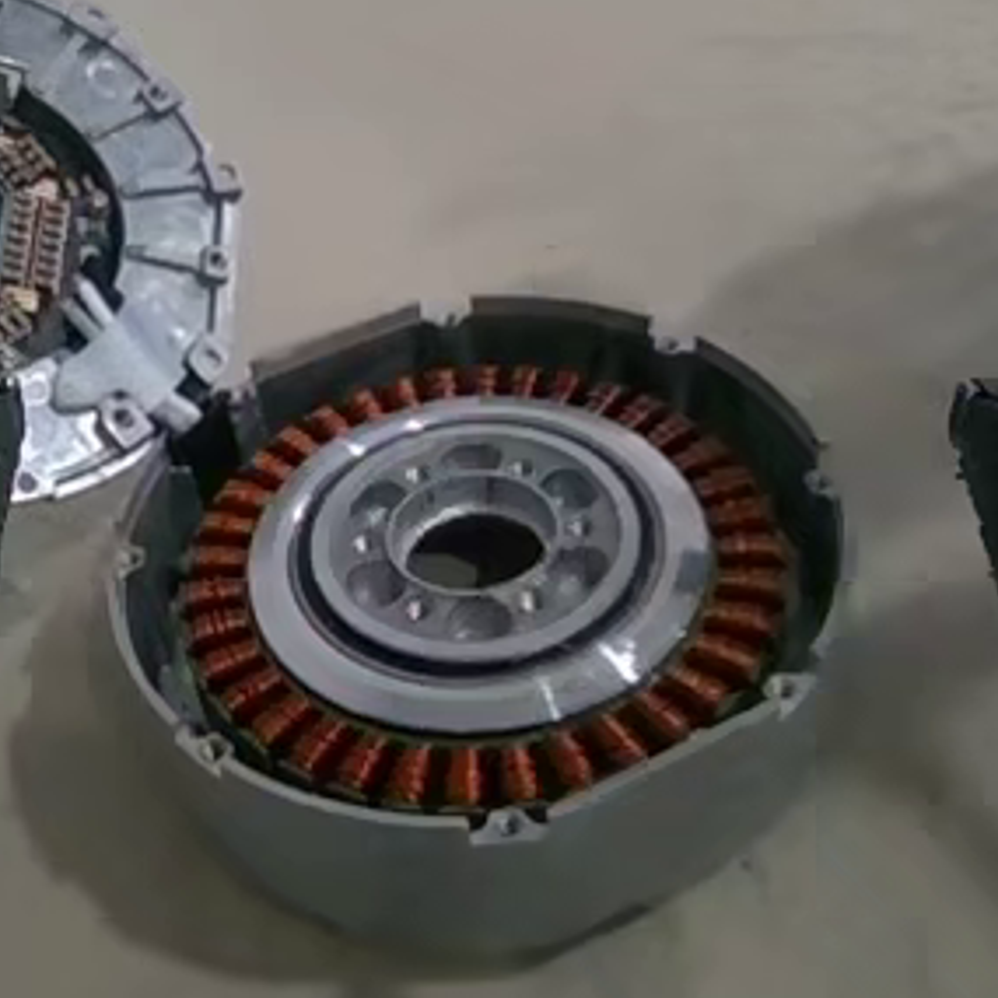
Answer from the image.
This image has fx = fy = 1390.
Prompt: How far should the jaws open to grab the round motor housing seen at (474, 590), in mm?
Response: 87 mm

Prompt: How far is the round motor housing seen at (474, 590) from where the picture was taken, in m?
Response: 0.184 m

